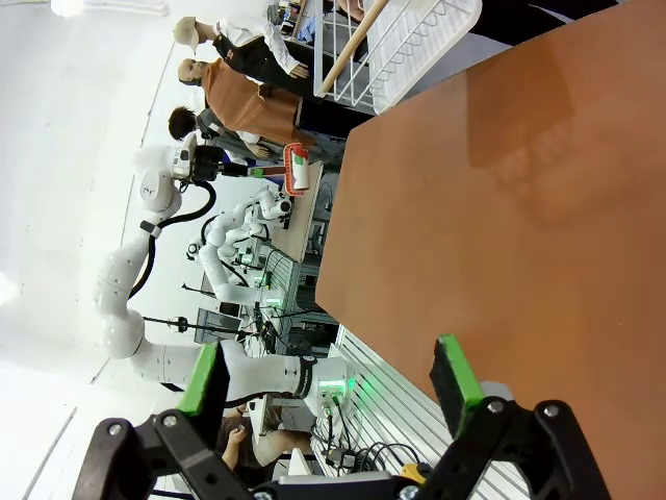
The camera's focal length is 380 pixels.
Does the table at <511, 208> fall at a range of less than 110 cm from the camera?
yep
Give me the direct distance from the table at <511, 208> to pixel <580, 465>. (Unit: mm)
500 mm
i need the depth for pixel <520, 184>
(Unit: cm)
50.2 cm
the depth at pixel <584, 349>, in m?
0.344 m
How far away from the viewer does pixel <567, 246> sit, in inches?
15.7 in
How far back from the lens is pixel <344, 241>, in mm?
1223 mm
